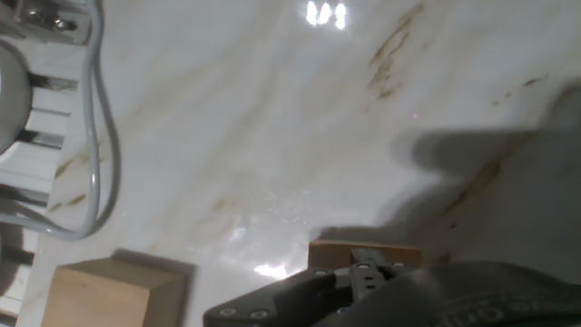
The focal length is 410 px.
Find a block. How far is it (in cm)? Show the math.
Position in the image: (110, 292)
Endpoints: (49, 292), (184, 292)
Apparent size = 184 - 49 = 135 px
Real size: about 8.1 cm
Distance = focal length * real size / apparent size = 410 * 8.1 / 135 = 24.6 cm
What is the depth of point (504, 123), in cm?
27.8
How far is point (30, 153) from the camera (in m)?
0.316
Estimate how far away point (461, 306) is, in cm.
7.9
